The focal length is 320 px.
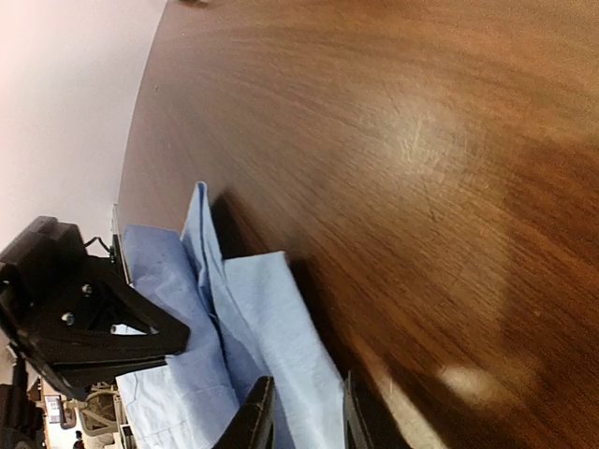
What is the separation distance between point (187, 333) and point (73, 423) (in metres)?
3.015

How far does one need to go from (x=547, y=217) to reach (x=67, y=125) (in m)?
0.775

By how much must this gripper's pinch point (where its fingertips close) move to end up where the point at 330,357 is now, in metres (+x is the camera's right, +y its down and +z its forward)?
(0.009, 0.000, 0.029)

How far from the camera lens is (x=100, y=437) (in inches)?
68.42

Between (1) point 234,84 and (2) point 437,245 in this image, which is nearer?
(2) point 437,245

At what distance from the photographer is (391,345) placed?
0.099 metres

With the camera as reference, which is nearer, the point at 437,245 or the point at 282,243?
the point at 437,245

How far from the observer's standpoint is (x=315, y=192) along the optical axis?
0.132 meters

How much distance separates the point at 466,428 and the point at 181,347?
126 millimetres

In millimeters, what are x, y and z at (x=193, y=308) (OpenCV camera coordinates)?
(-60, 47, 162)

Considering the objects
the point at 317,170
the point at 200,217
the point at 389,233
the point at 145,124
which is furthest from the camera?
the point at 145,124

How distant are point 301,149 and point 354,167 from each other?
0.033 meters

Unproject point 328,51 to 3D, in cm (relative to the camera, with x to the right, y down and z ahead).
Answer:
(1.1, -7.7, 12.9)

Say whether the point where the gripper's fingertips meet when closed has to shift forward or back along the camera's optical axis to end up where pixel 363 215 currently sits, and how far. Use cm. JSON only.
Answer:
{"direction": "forward", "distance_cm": 2.0}

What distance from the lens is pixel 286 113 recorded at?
15.0cm

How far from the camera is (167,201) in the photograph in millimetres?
302

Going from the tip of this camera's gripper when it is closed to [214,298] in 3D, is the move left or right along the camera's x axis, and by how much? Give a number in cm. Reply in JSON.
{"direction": "left", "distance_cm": 5.0}

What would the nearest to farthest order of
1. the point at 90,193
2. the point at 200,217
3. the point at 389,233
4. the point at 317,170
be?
the point at 389,233 → the point at 317,170 → the point at 200,217 → the point at 90,193

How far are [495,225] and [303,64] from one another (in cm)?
11.5

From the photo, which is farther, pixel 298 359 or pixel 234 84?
pixel 234 84

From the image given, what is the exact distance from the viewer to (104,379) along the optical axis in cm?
13.3

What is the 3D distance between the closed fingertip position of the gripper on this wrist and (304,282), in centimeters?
5.2

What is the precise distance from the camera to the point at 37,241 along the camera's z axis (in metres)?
0.127

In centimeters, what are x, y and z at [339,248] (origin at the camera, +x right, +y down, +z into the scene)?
(1.3, 1.0, 12.0)

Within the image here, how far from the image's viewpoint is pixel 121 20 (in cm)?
48.7

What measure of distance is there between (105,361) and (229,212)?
0.112m

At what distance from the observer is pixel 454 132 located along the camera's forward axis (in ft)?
0.280
